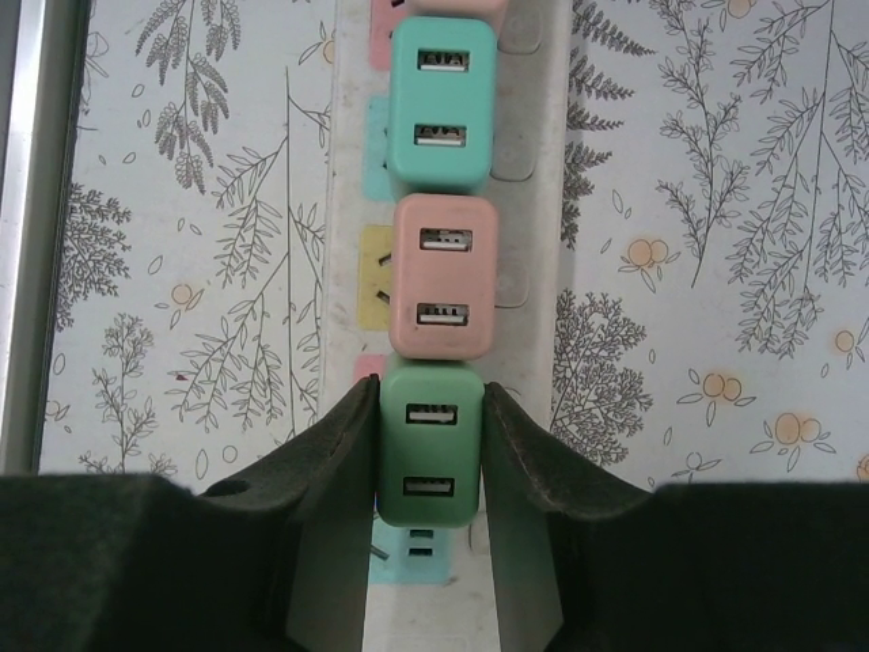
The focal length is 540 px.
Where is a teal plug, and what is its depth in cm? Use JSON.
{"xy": [447, 107], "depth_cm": 12.7}
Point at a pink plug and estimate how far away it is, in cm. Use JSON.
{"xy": [444, 279], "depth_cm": 12.8}
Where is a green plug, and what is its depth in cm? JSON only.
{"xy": [431, 440], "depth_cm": 12.7}
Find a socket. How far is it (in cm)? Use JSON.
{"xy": [530, 204], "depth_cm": 17.5}
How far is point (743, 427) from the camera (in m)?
0.215
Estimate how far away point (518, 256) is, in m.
0.176
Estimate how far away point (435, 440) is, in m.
0.127
